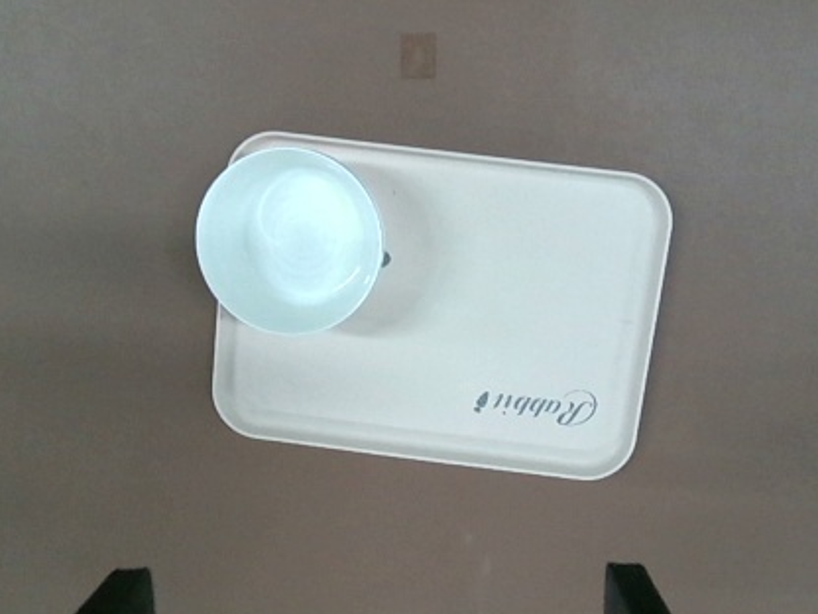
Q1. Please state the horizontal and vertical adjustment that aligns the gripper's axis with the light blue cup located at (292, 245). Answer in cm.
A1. left: 9 / up: 6

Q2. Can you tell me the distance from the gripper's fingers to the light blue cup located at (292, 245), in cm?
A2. 38

